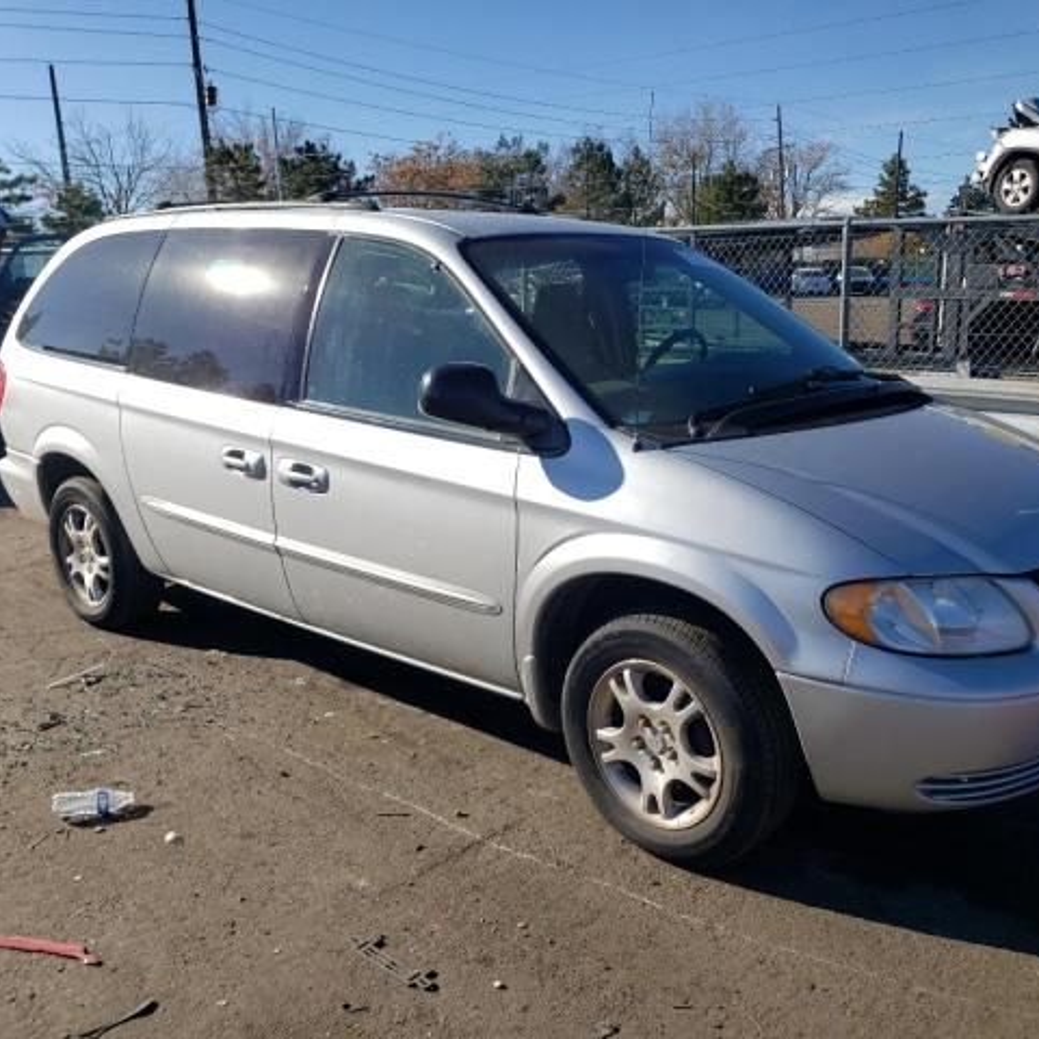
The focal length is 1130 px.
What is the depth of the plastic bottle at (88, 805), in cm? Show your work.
Endpoints: (50, 810), (136, 800)
Physical span ~ 27.7 cm
Apparent span = sqrt((136 - 50)**2 + (810 - 800)**2) = 87 px
Depth = focal length * physical span / apparent span = 1130 * 27.7 / 87 = 359.8 cm
